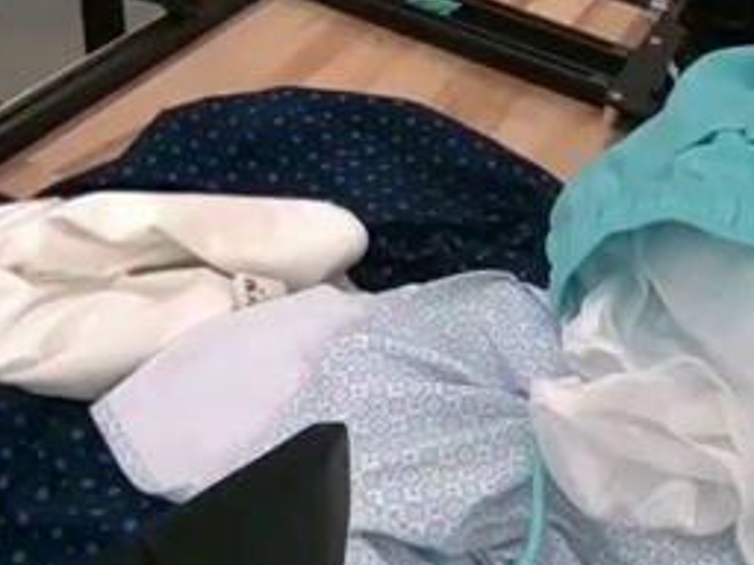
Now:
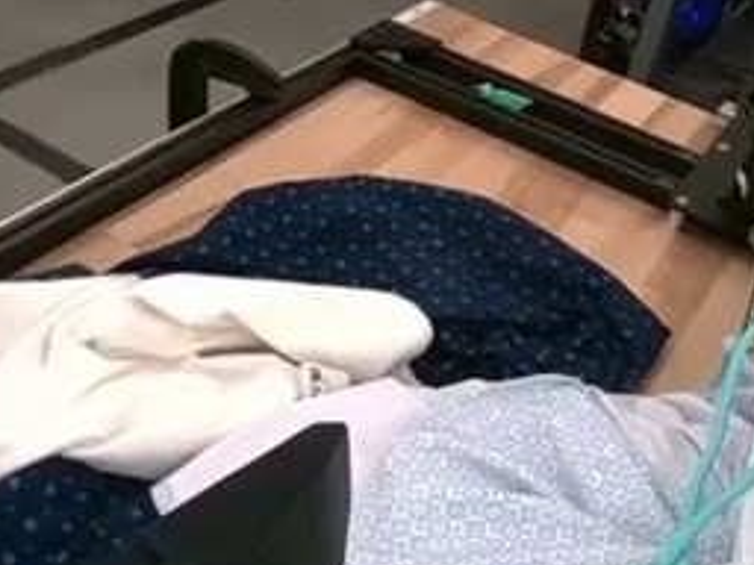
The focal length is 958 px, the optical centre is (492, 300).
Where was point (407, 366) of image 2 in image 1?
[345, 273]
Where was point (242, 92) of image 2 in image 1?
[160, 10]
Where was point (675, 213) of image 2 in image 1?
[610, 109]
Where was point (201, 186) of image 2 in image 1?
[123, 109]
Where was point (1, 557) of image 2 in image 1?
out of view
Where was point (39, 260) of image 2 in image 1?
out of view
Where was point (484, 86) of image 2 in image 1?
out of view
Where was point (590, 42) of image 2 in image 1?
out of view
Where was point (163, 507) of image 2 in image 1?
[103, 425]
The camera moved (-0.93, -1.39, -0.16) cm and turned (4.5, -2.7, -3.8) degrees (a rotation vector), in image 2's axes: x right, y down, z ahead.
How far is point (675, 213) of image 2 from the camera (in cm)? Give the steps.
Match in image 1: (610, 109)
Lens distortion: small
Corrected for the turn = (610, 109) rotated by (-4.5, 2.7, 3.8) degrees = (664, 195)
Disparity in y = 195 - 213 = -18 px
Pixels from centre = 195 - 300 = -105 px
Depth = (focal length * move down - pixels from centre * move ahead) / disparity = (958 * (-1.39) - (-105) * (-0.16)) / (-18) = (-1331.62 - 16.8) / (-18) = -1348.42 / (-18) = 74.9 cm
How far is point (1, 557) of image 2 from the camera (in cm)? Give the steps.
Match in image 1: out of view, so can't triangulate
Depth by eye ~ 38.8 cm
